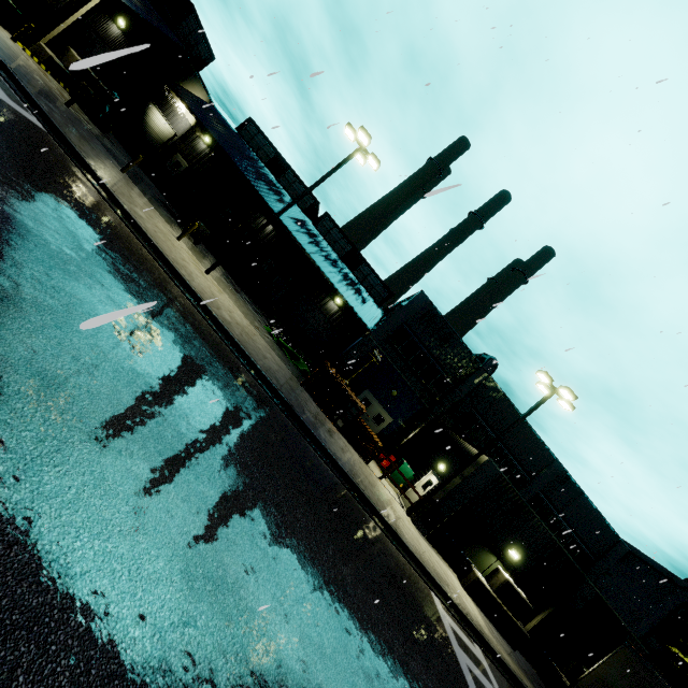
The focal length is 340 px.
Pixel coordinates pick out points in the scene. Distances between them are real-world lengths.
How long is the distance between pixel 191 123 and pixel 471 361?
31696 mm

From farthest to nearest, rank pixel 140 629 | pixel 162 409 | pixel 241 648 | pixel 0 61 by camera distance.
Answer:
pixel 0 61 > pixel 162 409 > pixel 241 648 > pixel 140 629

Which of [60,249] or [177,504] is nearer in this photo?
[177,504]

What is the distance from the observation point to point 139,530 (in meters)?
3.64

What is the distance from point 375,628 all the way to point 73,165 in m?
15.5

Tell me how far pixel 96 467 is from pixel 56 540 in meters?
0.95

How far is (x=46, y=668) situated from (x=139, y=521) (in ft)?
4.82

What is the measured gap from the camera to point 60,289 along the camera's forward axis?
555cm

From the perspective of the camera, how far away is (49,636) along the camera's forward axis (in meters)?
2.42

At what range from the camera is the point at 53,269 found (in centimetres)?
579

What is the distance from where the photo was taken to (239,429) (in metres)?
7.71

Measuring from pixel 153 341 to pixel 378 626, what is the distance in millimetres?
7314

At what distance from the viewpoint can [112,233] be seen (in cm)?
971

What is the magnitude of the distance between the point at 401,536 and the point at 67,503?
1194cm

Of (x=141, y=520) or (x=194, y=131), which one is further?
(x=194, y=131)

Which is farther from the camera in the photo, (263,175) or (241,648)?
(263,175)

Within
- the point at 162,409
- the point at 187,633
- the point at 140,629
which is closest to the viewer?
the point at 140,629

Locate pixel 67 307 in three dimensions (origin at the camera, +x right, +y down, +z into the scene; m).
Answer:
(-4.31, -0.56, 5.35)

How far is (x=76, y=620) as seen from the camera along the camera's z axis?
103 inches

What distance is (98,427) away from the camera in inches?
164

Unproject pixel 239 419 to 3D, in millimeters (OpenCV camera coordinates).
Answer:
(-2468, 1785, 8102)

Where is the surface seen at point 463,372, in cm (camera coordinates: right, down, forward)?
(880, 209, 2525)

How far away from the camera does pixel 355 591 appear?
22.9ft
